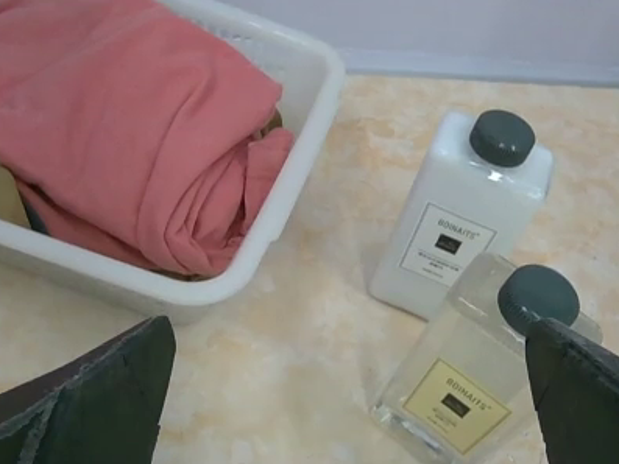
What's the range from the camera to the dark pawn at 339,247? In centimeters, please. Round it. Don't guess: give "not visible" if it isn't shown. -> not visible
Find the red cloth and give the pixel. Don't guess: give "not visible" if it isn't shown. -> 89,100
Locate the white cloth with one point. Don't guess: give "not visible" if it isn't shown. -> not visible
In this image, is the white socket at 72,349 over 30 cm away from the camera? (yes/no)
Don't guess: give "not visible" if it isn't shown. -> not visible
